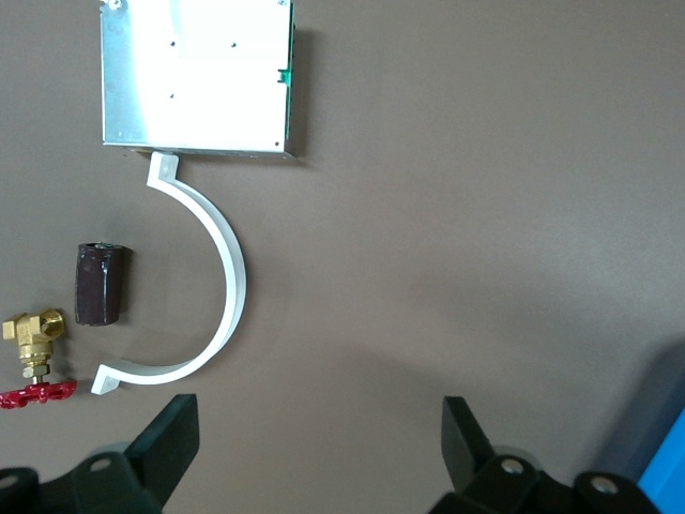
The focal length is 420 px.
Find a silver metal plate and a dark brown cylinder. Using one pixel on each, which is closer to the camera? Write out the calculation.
Silver metal plate: pixel (196, 70), depth ≈ 27.2 cm
Dark brown cylinder: pixel (101, 259), depth ≈ 31.4 cm
Depths: 27.2 < 31.4
Closer to the camera: silver metal plate
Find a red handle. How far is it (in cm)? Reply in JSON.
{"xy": [44, 391], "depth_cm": 31.6}
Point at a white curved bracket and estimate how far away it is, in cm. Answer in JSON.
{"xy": [122, 369], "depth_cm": 32.7}
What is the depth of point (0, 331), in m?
0.353
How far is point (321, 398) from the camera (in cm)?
33.3
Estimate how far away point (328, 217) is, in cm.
31.4
